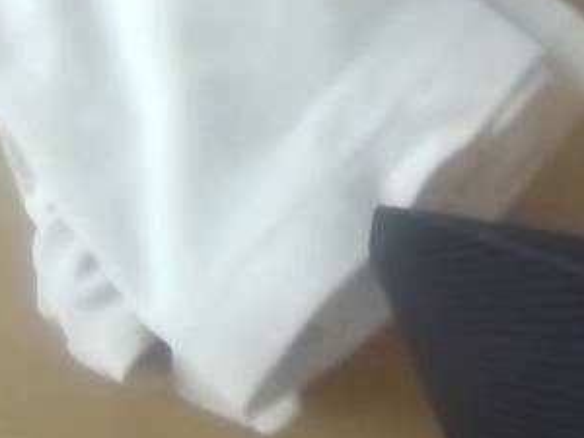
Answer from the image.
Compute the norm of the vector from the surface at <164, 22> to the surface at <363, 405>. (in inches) Approximately 6.4 inches
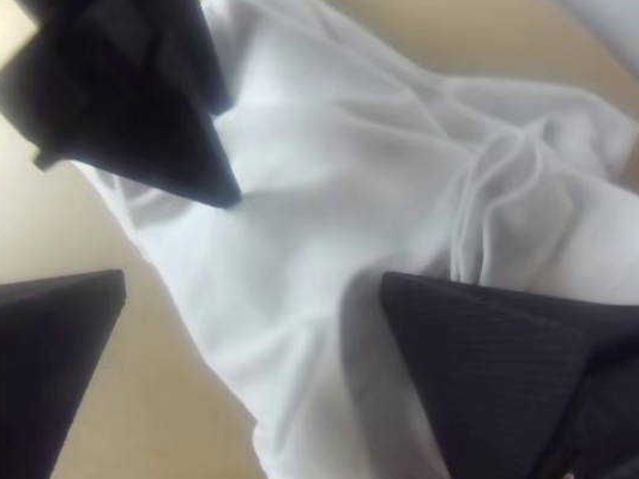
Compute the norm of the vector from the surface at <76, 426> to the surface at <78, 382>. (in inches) Approximately 7.0 inches
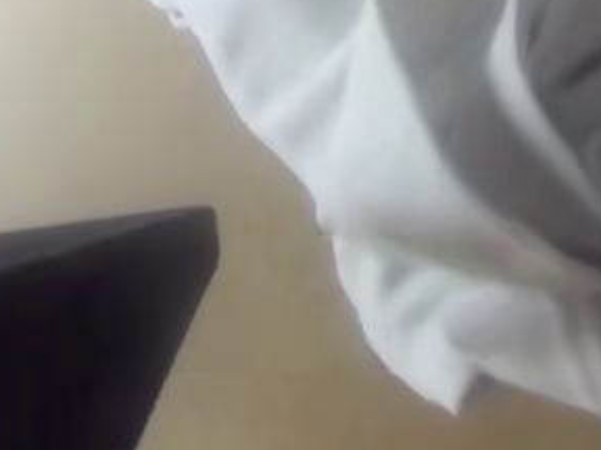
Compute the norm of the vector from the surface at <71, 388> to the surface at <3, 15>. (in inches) Approximately 10.5 inches
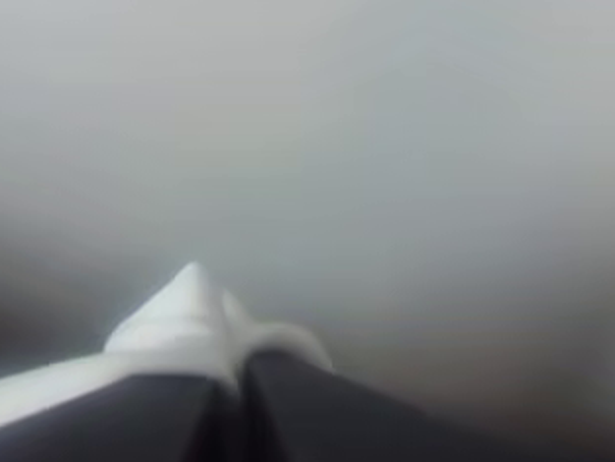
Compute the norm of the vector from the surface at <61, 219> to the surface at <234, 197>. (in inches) Approximately 3.8 inches
